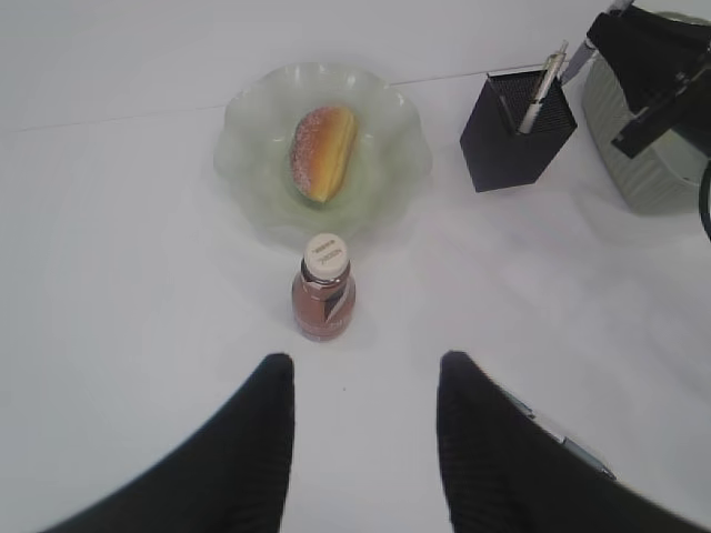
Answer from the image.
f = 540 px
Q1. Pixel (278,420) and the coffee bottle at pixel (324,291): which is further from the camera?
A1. That would be the coffee bottle at pixel (324,291).

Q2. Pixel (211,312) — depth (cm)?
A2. 53.6 cm.

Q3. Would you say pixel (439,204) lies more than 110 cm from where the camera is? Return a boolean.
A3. False

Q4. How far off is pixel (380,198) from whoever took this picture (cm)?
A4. It's roughly 58.3 cm from the lens.

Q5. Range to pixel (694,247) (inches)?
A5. 23.8 in.

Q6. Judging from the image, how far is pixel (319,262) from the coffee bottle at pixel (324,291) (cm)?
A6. About 3.7 cm apart.

